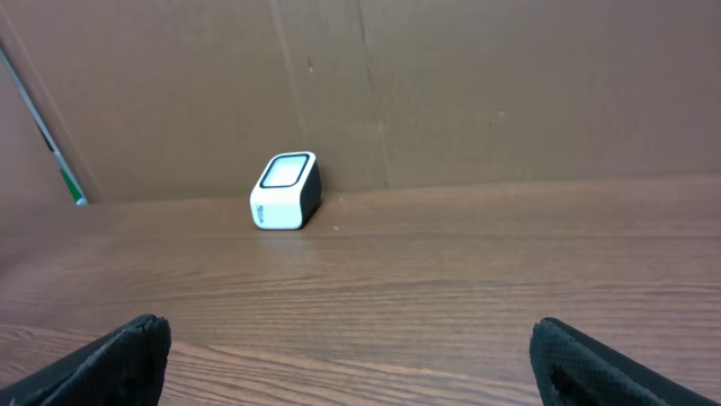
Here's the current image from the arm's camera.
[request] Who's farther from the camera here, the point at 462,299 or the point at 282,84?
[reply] the point at 282,84
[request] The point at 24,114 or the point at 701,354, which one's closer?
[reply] the point at 701,354
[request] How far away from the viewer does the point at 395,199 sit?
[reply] ~23.9 in
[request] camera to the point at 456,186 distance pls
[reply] ~24.0 in
